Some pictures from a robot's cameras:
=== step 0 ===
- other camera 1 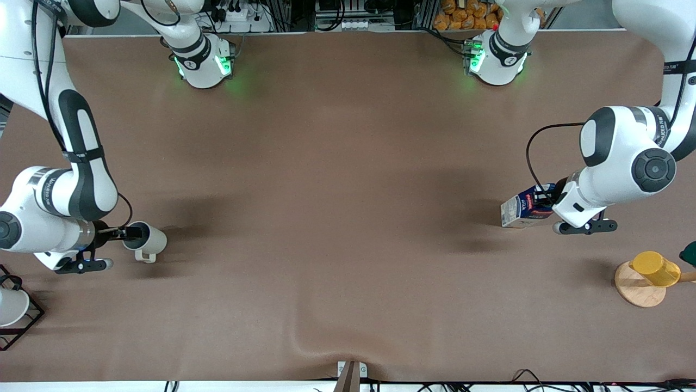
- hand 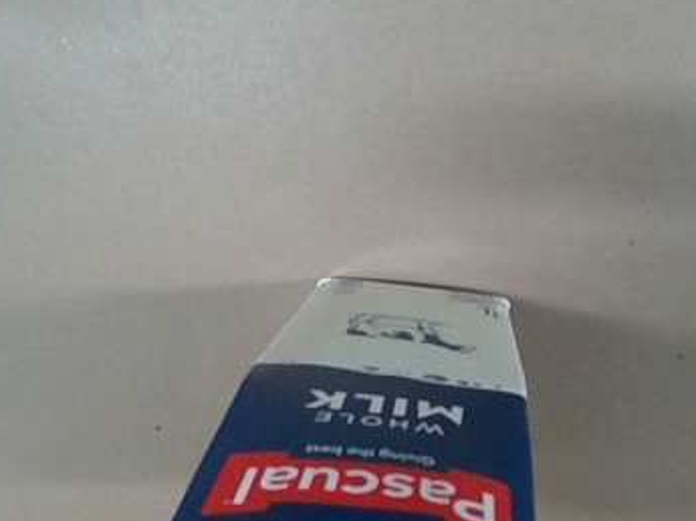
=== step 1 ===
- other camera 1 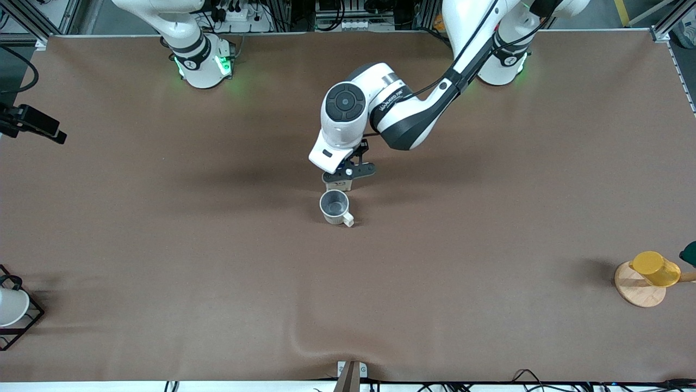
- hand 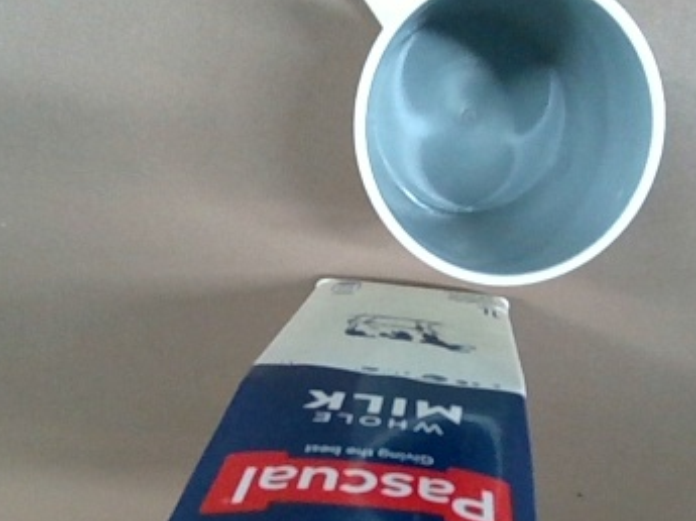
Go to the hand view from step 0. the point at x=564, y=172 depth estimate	29 centimetres.
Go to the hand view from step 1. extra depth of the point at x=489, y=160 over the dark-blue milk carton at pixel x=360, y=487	16 centimetres.
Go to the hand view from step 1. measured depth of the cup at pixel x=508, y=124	30 centimetres.
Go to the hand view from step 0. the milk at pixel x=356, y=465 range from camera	14 centimetres.
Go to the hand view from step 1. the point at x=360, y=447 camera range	15 centimetres.
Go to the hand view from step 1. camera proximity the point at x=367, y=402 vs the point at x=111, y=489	The point at x=367, y=402.
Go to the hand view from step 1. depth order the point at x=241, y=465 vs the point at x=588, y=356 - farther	The point at x=588, y=356.
